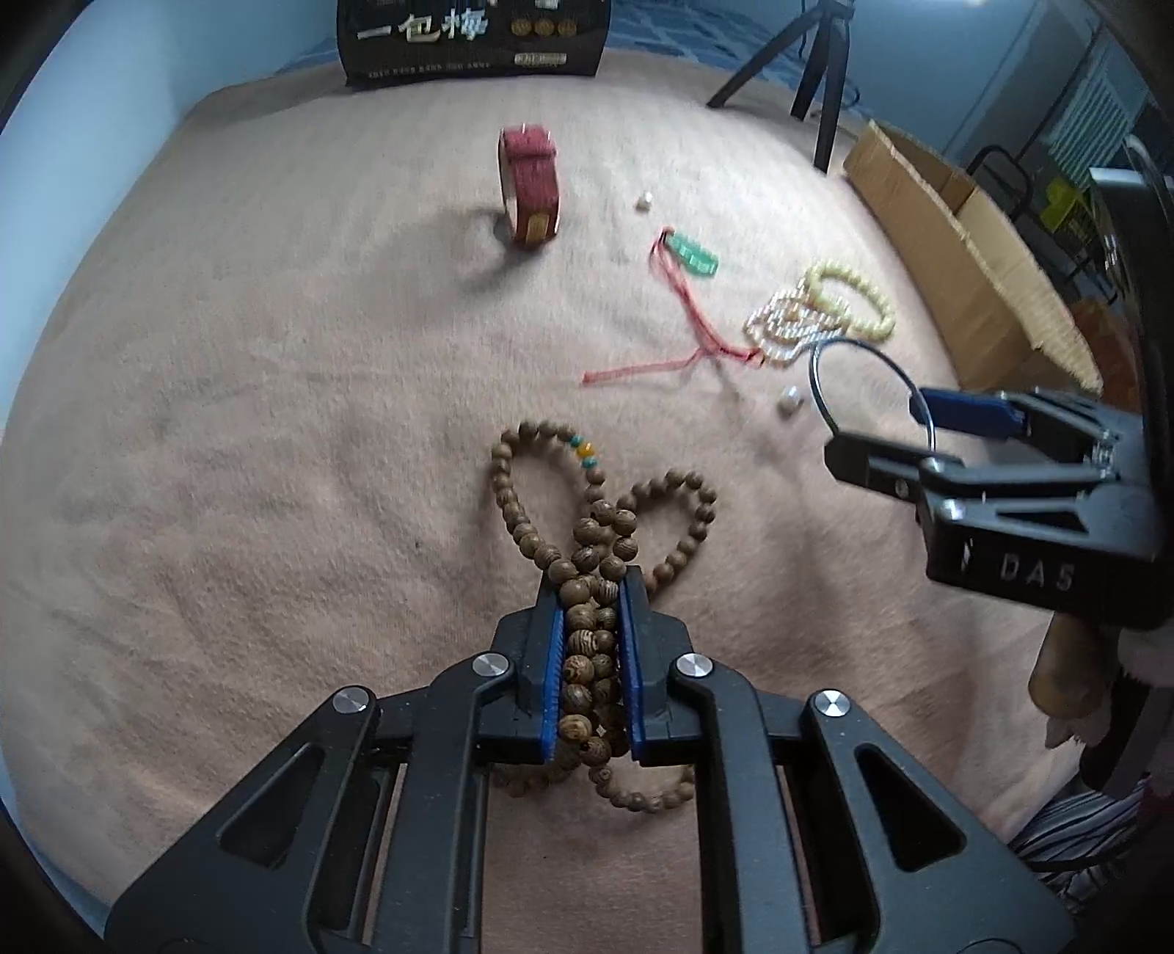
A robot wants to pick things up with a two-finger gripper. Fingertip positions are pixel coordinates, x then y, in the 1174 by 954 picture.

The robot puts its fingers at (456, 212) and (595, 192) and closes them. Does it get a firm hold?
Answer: Yes

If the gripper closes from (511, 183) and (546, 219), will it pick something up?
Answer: No

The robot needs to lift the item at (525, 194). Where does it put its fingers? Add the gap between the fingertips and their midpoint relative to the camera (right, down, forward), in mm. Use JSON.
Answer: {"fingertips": [[481, 208], [572, 194]], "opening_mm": 44, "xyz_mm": [-27, -119, 179]}

